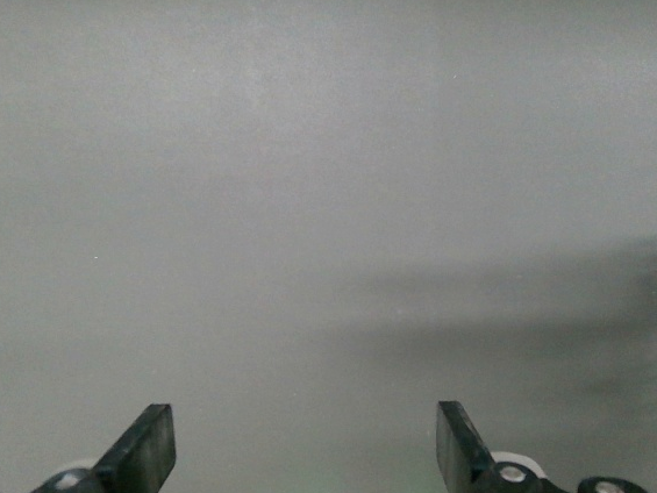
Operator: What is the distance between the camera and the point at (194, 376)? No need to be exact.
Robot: About 61 centimetres.
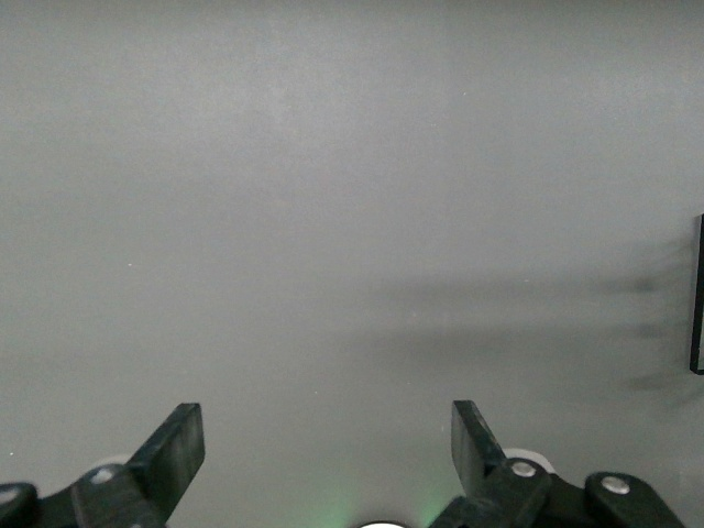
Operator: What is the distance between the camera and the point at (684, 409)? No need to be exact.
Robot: About 61 centimetres.
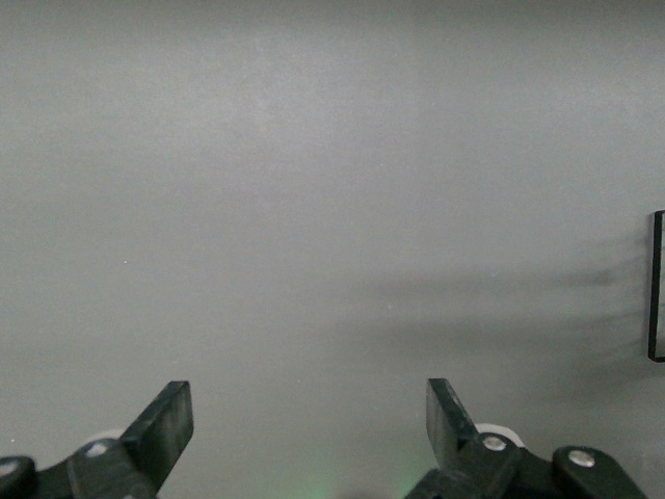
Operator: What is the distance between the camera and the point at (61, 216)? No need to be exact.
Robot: About 59 centimetres.
